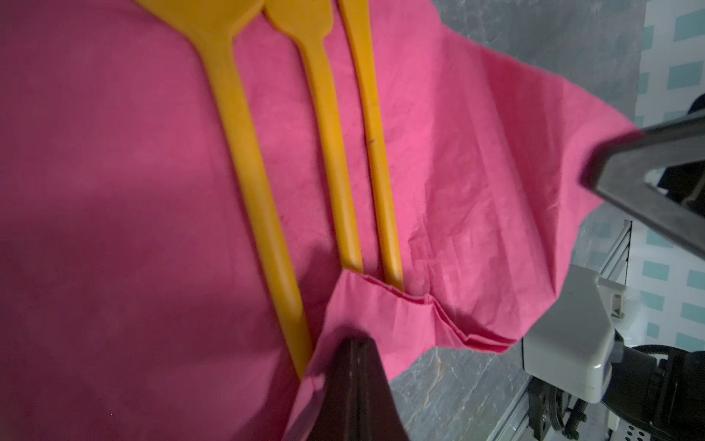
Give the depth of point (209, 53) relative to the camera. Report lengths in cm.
6.0 cm

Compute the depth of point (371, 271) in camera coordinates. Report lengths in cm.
10.2 cm

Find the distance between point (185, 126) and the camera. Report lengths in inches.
2.4 in

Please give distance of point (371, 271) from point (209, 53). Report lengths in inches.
3.3 in

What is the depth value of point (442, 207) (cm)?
10.8 cm

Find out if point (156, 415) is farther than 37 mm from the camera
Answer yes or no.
Yes

